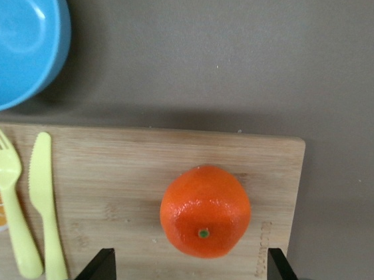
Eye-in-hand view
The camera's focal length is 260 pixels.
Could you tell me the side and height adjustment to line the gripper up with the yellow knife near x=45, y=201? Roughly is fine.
I'd say 14 cm to the left and 1 cm up.
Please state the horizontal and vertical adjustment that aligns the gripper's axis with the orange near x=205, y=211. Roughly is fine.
I'd say 1 cm to the right and 2 cm up.
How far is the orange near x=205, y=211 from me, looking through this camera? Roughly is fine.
19 cm from the camera.
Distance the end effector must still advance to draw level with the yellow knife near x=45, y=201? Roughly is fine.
8 cm along the approach axis.
